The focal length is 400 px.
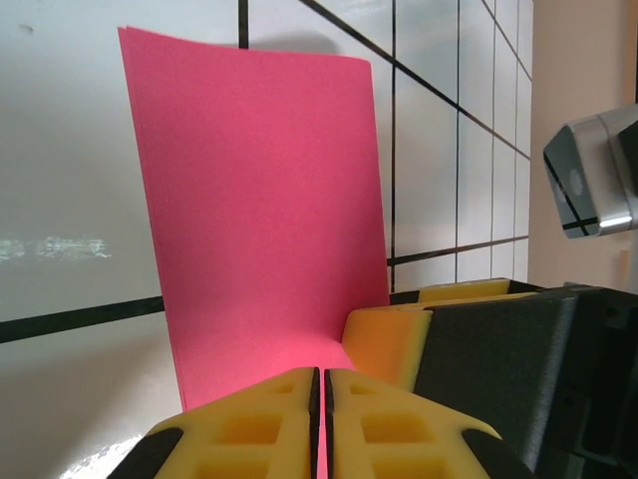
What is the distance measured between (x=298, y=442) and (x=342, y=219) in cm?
10.7

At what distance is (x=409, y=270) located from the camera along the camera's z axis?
0.715ft

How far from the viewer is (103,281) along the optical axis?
0.088 meters

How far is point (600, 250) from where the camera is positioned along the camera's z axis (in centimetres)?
51.9

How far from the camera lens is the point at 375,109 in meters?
0.183

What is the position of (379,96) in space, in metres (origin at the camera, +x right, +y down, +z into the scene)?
(0.029, -0.069, 0.185)

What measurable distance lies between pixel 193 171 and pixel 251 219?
2.4cm

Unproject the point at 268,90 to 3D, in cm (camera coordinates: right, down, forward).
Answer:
(-1.6, -4.8, 12.6)

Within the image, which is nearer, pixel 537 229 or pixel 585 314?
pixel 585 314

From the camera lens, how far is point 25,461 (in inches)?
3.03

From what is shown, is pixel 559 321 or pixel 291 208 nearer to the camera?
pixel 559 321

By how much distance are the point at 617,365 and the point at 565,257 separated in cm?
51.3

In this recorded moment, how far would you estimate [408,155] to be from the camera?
21.2 cm

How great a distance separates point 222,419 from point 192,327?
0.139ft

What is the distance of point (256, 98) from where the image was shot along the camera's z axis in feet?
0.401

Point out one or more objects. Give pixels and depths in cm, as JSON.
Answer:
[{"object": "pink sheet", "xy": [259, 200], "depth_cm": 12.5}]

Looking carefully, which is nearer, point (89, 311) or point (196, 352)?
point (89, 311)

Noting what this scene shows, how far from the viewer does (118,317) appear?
0.091 m
